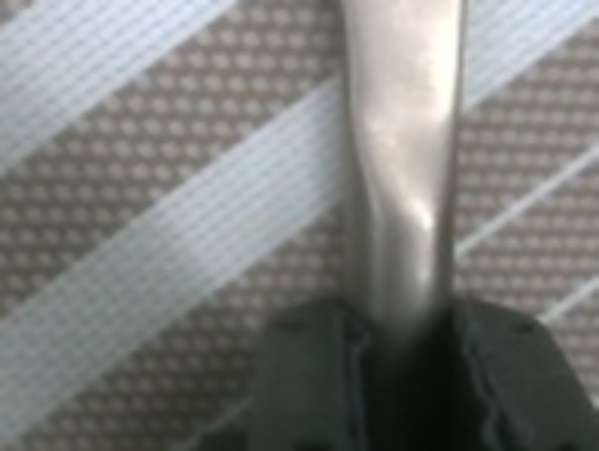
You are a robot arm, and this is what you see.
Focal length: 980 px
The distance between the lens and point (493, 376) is 8.0 centimetres.
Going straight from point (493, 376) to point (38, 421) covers 5.2 centimetres.
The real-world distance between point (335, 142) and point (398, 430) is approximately 3.1 centimetres.
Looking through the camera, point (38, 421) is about 10.6 centimetres away.
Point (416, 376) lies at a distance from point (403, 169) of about 1.9 centimetres.
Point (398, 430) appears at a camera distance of 9.0 centimetres.
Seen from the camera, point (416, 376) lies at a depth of 8.9 centimetres.
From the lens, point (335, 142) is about 10.3 centimetres away.
